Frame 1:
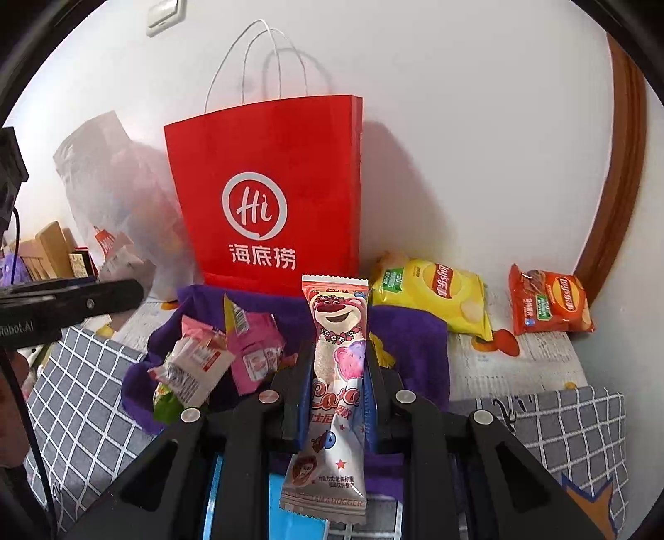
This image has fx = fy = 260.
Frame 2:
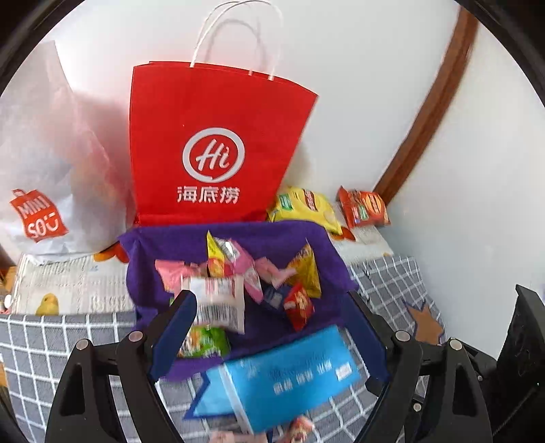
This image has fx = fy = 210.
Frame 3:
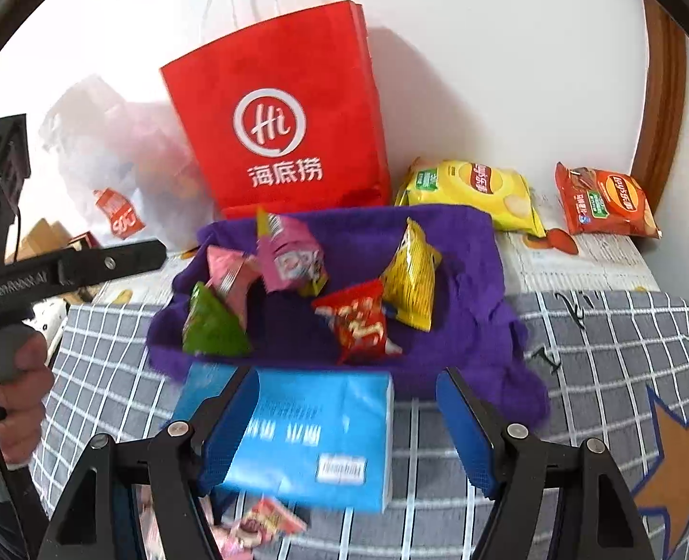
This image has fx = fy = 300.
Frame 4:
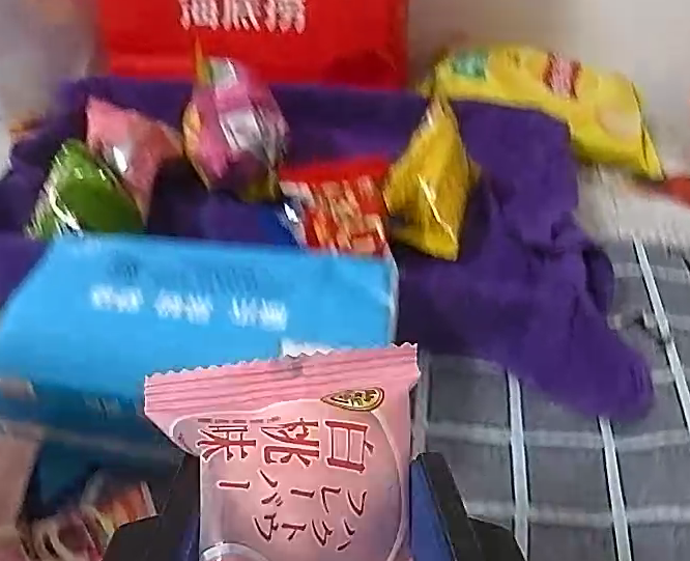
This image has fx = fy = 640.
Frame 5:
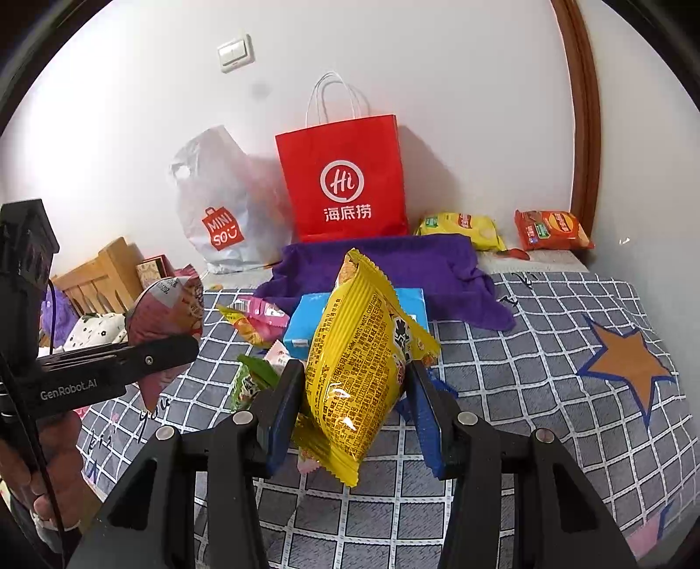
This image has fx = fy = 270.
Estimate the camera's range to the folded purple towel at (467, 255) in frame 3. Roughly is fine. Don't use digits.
two hundred seventy-nine millimetres
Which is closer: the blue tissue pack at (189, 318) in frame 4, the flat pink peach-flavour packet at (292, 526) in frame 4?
the flat pink peach-flavour packet
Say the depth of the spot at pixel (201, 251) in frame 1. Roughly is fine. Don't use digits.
three hundred twenty-three millimetres
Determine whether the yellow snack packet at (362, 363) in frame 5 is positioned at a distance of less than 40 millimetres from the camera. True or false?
false
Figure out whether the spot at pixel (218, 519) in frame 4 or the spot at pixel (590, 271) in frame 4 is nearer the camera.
the spot at pixel (218, 519) in frame 4
